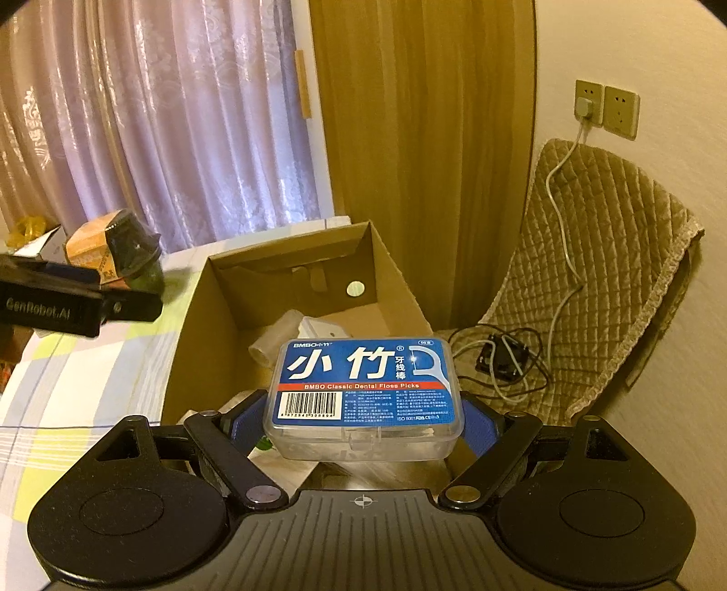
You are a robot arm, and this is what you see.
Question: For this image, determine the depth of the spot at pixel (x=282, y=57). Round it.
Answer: 42 inches.

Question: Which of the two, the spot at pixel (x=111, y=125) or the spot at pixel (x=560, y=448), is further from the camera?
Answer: The spot at pixel (x=111, y=125).

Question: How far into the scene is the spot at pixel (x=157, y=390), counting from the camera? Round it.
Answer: 16 inches.

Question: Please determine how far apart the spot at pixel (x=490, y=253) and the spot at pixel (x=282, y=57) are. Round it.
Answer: 44 inches.

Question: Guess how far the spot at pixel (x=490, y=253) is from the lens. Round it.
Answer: 35 inches.

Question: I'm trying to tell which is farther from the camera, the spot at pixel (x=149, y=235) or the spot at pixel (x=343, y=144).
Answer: The spot at pixel (x=343, y=144).

